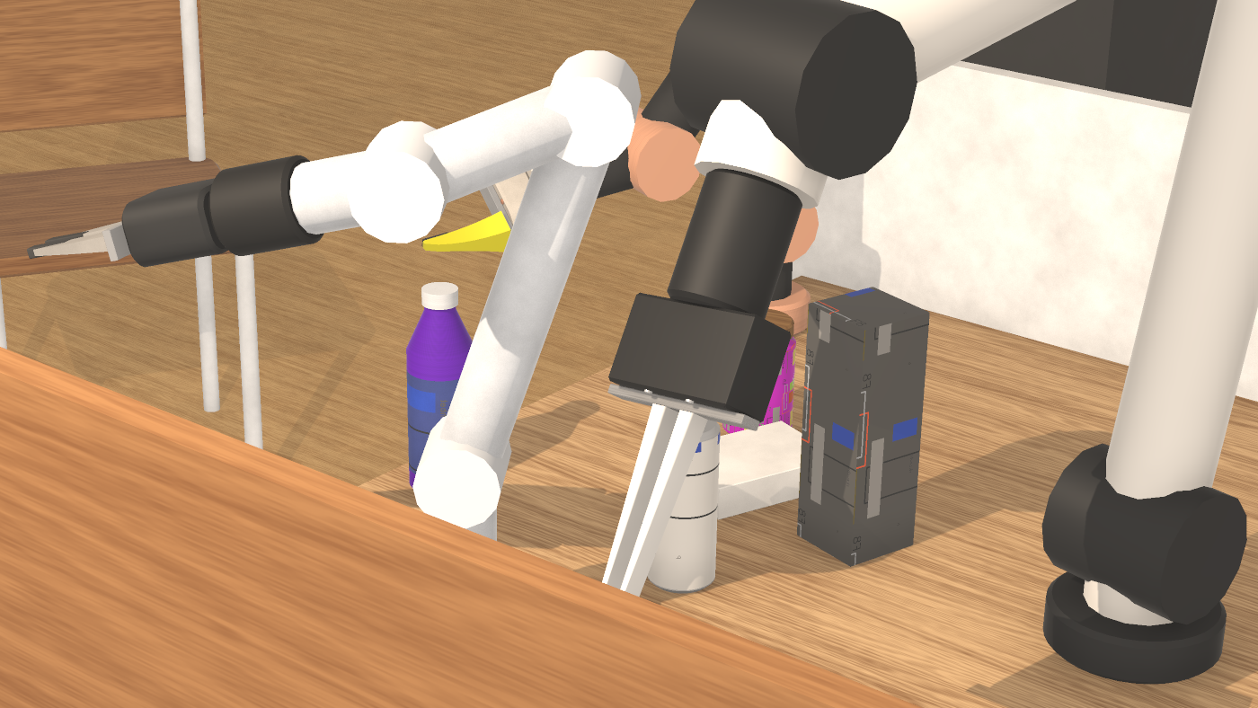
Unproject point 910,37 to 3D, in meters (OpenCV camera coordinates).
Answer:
(0.166, -0.187, 1.349)

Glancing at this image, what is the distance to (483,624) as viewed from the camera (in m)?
0.922

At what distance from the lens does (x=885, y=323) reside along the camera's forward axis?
173.6 centimetres

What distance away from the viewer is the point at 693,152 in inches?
82.36

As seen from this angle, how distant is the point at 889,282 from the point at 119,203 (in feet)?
5.521

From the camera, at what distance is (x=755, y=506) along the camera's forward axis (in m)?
1.890

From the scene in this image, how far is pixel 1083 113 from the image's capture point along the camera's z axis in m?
2.142

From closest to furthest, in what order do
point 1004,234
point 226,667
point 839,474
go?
1. point 226,667
2. point 839,474
3. point 1004,234

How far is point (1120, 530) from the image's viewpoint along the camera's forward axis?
162.1 centimetres

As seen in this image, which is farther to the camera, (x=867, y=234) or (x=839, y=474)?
(x=867, y=234)

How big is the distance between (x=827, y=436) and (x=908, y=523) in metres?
0.104

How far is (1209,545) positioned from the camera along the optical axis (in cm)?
162.5

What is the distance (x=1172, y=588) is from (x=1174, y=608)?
20 millimetres

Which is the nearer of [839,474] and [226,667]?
[226,667]

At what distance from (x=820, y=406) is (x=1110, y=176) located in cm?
51.1

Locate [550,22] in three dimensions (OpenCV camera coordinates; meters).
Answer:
(-0.226, -0.951, 6.561)

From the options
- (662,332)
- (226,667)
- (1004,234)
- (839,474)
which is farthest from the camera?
(1004,234)

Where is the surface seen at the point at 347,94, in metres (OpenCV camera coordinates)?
(-0.721, -0.664, 5.848)

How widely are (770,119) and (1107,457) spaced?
1.597 ft

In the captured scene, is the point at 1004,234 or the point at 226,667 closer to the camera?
the point at 226,667

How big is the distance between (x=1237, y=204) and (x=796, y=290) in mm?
747

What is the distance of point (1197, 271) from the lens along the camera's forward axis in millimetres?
1581

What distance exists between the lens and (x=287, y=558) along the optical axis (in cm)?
99.0
